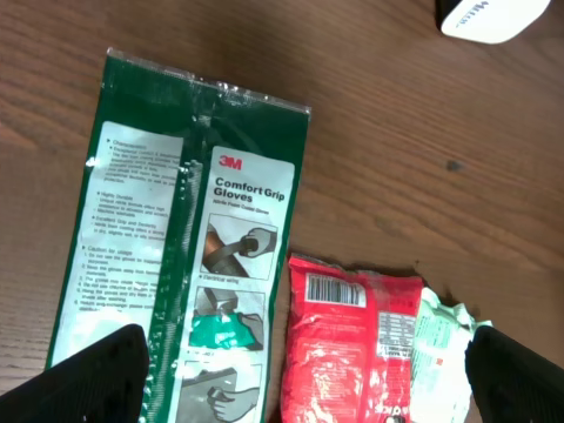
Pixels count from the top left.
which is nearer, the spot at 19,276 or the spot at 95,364 spot at 95,364
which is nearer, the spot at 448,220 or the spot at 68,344 spot at 68,344
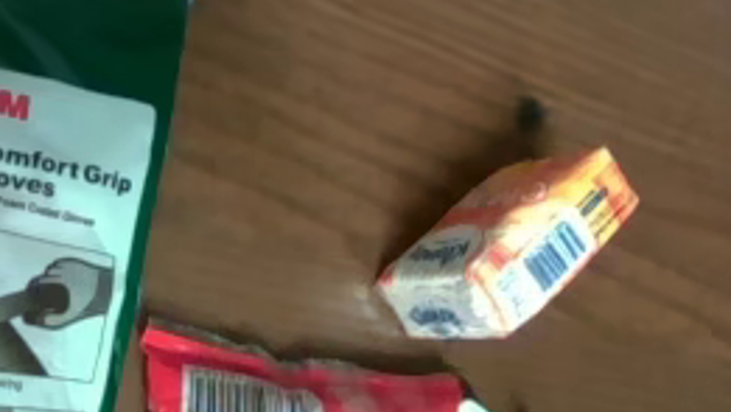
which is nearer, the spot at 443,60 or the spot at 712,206 spot at 443,60
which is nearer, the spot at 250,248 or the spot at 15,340 spot at 15,340
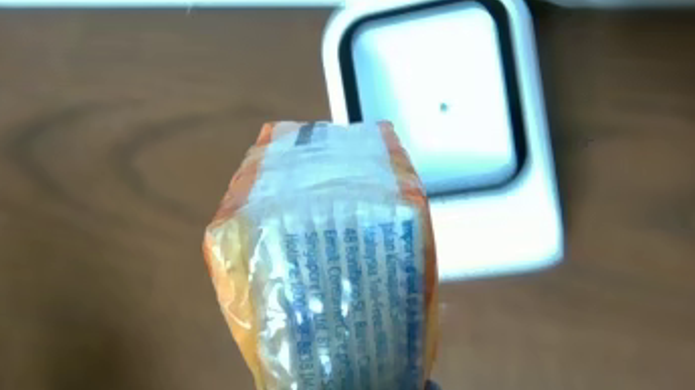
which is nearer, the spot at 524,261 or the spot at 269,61 spot at 524,261
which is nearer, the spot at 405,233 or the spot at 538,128 spot at 405,233
